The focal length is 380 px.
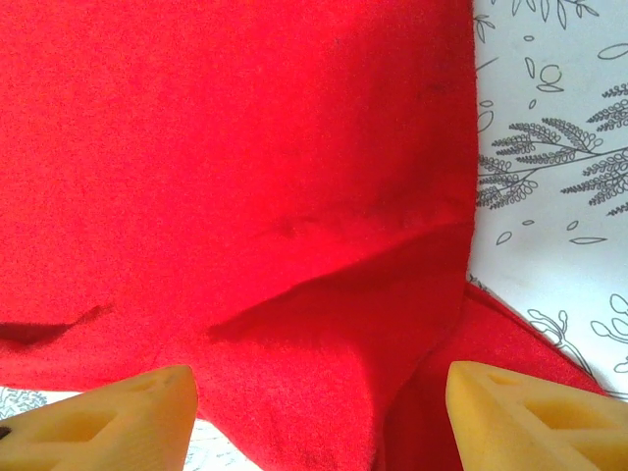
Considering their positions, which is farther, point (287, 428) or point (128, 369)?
point (128, 369)

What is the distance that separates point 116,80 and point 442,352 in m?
0.206

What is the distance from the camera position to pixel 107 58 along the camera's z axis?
0.660ft

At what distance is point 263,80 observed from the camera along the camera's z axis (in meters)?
0.169

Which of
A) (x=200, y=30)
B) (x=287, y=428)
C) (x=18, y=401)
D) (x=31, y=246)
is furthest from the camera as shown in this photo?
(x=18, y=401)

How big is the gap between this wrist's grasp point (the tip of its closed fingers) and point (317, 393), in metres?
0.060

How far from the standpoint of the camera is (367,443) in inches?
5.42

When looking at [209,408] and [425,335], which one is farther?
[209,408]

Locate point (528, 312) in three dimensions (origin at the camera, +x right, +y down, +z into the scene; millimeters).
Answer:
(72, 26, 128)

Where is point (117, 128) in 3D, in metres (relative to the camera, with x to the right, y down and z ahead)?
(-0.109, -0.058, 0.207)

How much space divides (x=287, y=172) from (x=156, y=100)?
84 mm

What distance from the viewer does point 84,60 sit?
0.679ft

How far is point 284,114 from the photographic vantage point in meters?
0.167

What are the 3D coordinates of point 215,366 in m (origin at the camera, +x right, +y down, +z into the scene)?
(-0.047, 0.060, 0.175)

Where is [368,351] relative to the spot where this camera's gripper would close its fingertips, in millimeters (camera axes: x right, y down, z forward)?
(18, 7, 47)

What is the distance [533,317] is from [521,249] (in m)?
0.023

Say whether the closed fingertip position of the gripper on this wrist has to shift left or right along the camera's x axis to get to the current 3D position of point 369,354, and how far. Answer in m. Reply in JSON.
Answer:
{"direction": "right", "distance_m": 0.018}

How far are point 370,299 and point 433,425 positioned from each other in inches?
1.97

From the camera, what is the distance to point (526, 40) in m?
0.122

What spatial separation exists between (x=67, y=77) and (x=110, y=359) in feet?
0.542

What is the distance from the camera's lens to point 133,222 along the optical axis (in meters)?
0.213

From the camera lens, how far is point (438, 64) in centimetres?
13.6

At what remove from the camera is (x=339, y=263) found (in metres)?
0.160

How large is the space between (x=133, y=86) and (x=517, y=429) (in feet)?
0.710

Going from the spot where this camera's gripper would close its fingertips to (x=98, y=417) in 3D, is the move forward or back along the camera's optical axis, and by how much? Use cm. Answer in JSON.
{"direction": "back", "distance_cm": 2.2}

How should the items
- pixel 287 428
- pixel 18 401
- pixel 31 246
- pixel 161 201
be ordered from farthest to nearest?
1. pixel 18 401
2. pixel 31 246
3. pixel 161 201
4. pixel 287 428

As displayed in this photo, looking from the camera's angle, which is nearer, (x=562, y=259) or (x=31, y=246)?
(x=562, y=259)
